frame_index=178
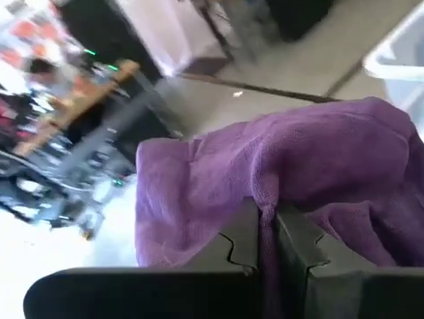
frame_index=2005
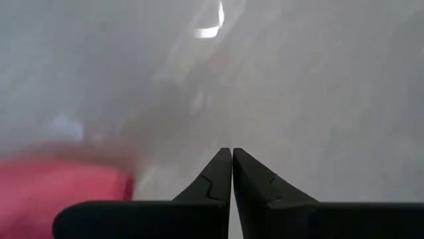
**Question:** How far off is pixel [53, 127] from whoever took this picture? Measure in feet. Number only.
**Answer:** 0.4

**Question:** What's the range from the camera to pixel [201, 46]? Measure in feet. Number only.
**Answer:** 0.5

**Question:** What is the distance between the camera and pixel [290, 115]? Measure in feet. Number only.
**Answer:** 0.6

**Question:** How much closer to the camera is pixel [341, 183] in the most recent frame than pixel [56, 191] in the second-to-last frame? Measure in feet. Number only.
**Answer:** 10.1

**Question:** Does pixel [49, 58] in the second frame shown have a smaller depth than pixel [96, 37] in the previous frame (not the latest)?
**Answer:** yes

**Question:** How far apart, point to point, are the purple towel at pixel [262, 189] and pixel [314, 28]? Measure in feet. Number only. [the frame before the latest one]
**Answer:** 11.5

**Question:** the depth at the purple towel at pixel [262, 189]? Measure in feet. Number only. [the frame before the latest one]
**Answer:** 0.3

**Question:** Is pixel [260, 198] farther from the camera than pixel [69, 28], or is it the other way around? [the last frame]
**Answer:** pixel [69, 28]

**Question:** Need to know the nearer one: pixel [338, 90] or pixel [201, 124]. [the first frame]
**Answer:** pixel [338, 90]

